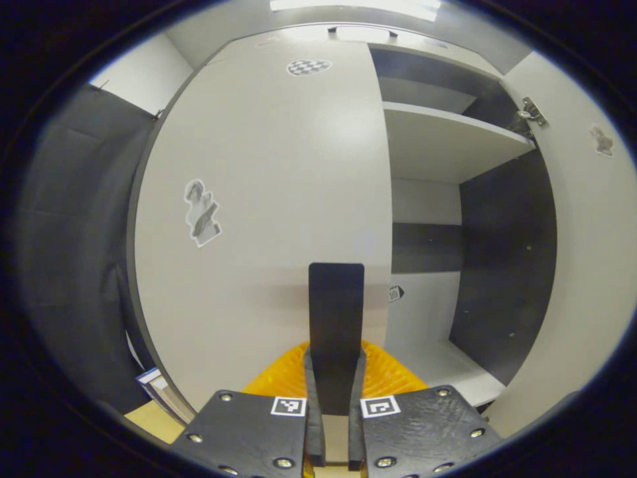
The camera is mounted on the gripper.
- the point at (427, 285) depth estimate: 0.423 m.
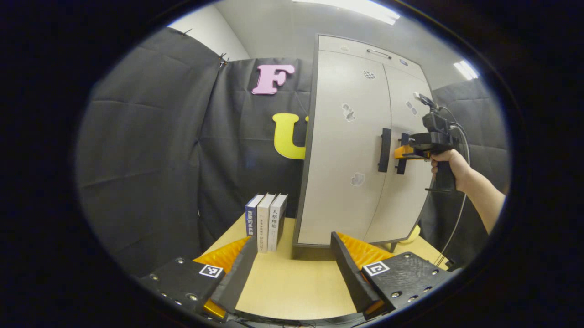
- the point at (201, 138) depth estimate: 0.811 m.
